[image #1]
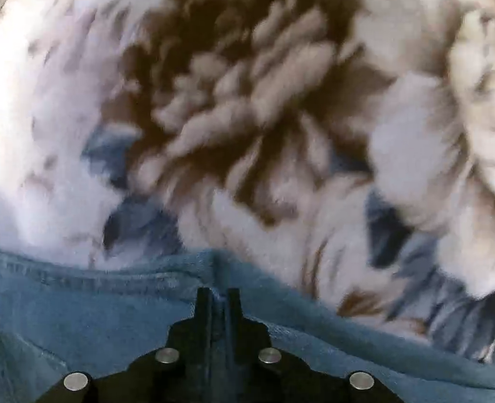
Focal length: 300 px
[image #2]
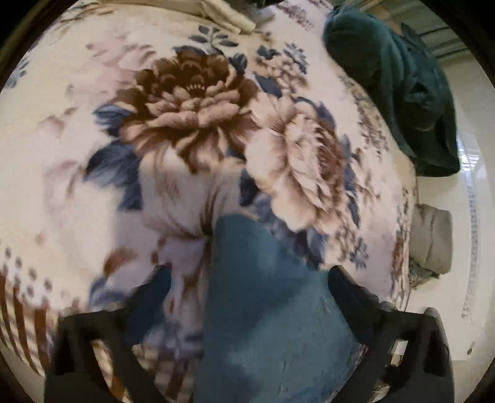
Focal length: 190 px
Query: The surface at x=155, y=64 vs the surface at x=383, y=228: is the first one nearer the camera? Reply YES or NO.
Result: YES
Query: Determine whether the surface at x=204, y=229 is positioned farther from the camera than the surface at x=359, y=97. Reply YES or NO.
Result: NO
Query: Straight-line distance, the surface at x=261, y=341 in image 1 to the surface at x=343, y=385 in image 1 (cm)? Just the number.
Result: 2.9
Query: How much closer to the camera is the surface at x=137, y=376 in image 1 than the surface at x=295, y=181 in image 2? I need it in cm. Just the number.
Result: 14.3
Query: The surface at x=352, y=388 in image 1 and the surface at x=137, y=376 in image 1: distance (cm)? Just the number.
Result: 5.9
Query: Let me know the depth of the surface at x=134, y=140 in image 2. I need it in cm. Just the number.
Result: 12.5
